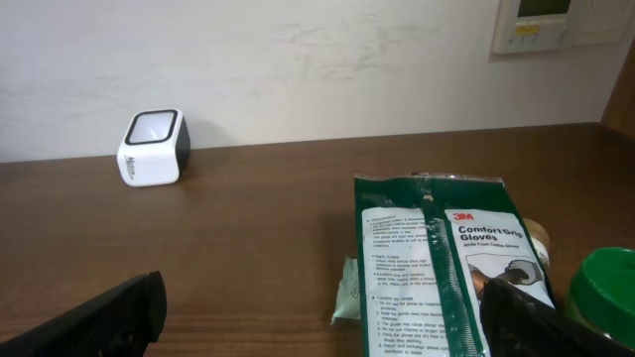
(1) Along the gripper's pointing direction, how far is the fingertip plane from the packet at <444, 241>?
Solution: It's 0.141 metres.
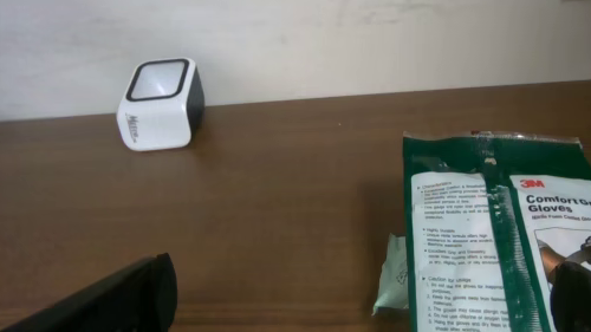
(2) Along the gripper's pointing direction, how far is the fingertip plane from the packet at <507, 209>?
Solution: It's 0.143 metres.
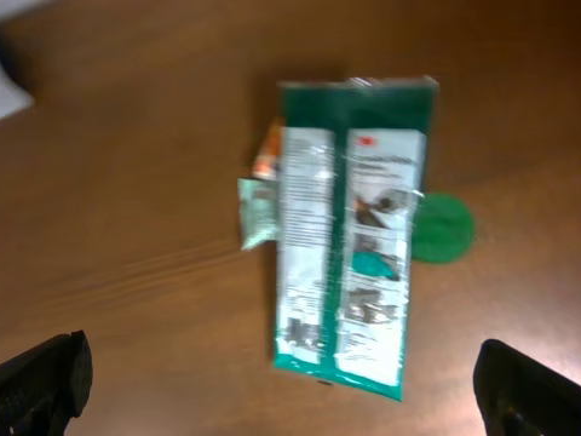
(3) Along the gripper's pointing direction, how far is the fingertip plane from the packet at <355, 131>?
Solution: It's 0.292 metres.
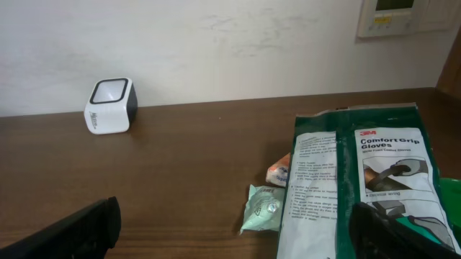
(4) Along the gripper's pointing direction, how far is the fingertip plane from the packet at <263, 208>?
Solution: It's 0.137 metres.
